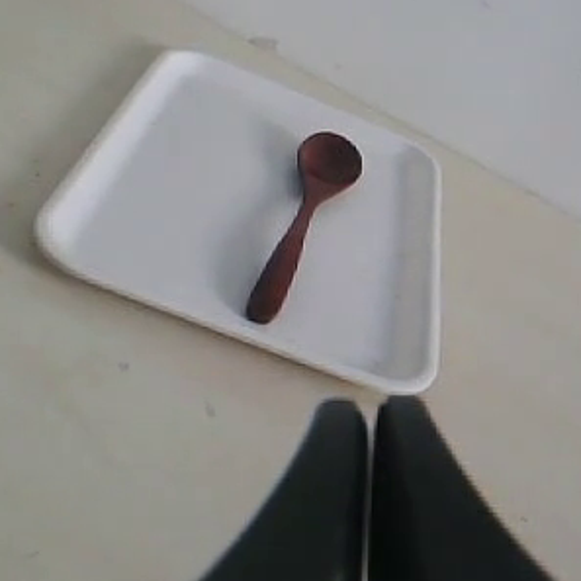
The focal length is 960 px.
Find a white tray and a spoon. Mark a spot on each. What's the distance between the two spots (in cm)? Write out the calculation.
White tray: at (173, 212), depth: about 49.1 cm
Spoon: at (329, 161), depth: about 57.5 cm
Gap across the image: about 8.1 cm
Depth gap = 57.5 - 49.1 = 8.4 cm
Distance = sqrt(gap across the image^2 + depth gap^2) = sqrt(8.1^2 + 8.4^2) = 11.7 cm
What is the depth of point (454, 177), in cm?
66.4
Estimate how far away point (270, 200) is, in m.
0.540
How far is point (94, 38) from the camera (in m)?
0.613
